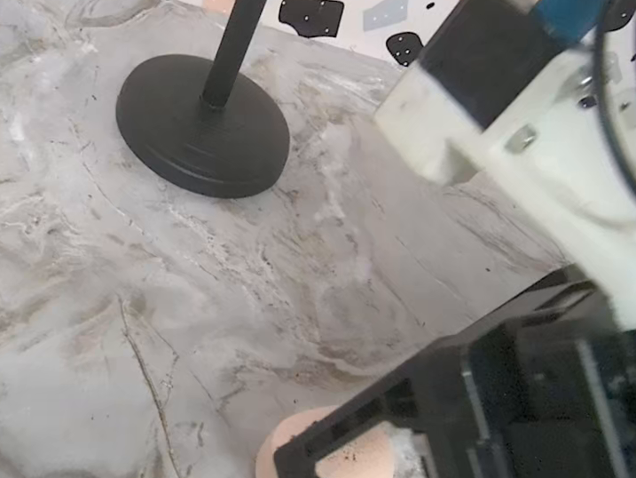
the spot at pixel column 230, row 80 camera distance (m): 0.37
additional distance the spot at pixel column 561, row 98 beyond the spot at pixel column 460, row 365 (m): 0.03
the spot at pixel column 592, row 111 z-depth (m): 0.18
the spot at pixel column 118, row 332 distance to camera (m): 0.27
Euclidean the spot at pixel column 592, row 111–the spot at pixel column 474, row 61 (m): 0.03
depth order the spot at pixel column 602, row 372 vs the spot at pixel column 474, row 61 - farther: spot at pixel column 474, row 61
